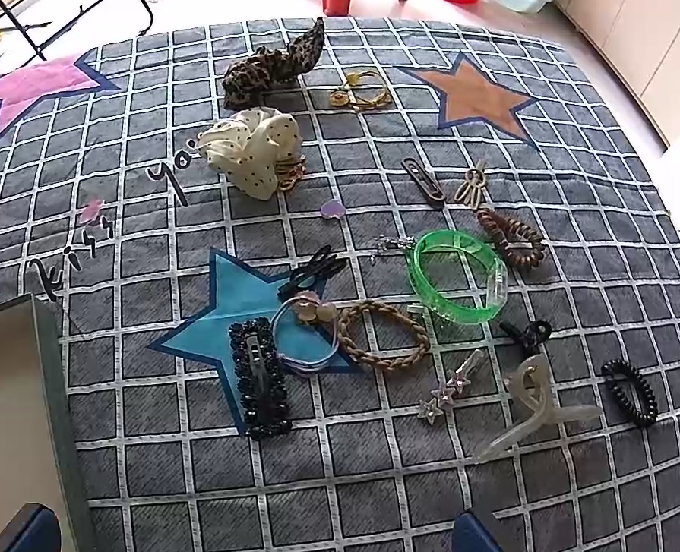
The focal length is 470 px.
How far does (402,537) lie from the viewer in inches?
9.95

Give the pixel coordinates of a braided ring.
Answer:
[384,335]

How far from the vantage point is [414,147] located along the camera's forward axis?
0.41m

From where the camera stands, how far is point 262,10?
148.7 cm

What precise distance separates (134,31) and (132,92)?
1.28m

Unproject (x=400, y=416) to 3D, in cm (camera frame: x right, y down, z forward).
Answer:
(4.0, 8.8, 29.0)

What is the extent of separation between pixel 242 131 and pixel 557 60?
0.45 metres

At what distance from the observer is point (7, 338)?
277 millimetres

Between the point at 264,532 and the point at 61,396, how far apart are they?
16.0 cm

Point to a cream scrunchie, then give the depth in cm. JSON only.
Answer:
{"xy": [254, 149], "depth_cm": 33.1}

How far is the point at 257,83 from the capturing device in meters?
0.39

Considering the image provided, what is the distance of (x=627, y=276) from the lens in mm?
373

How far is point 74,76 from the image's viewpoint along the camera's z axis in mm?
444

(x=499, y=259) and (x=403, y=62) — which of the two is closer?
(x=499, y=259)

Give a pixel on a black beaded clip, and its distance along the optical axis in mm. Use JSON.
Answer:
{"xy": [260, 376], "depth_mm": 289}

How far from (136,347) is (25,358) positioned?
8.6 centimetres

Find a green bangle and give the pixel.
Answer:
(456, 282)

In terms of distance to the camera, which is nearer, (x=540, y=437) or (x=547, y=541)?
(x=547, y=541)

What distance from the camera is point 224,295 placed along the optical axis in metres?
0.32

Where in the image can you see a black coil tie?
[630,392]

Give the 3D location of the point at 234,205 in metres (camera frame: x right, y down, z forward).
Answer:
(-0.080, -0.057, 0.359)
